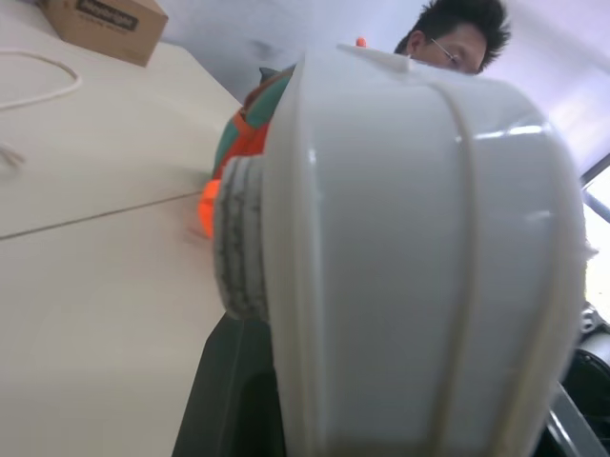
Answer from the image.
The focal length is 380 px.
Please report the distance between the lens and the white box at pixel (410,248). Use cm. Approx. 5.1 cm.
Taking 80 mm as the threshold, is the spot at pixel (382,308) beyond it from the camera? No.
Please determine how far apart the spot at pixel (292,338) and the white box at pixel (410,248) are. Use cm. Approx. 2.1 cm.
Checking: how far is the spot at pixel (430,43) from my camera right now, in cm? Approx. 82.7 cm.
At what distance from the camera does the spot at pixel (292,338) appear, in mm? Approx. 54 mm.
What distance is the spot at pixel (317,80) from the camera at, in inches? Approx. 2.5 in.
